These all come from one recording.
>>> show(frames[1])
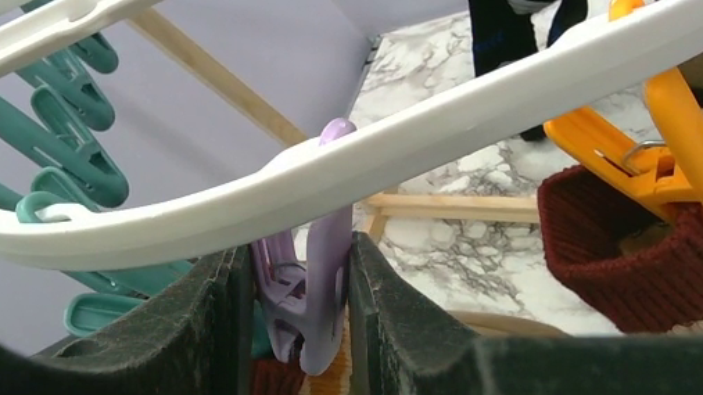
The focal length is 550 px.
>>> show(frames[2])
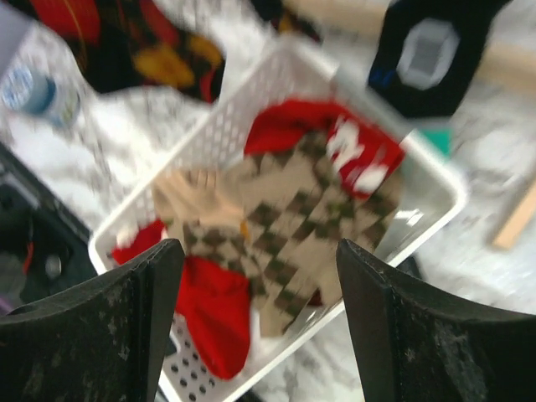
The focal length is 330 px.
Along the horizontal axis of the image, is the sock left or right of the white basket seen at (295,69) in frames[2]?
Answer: right
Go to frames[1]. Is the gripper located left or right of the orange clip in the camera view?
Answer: left
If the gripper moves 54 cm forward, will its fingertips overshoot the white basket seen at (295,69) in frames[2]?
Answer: yep
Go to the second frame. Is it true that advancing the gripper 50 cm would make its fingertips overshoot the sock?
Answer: yep
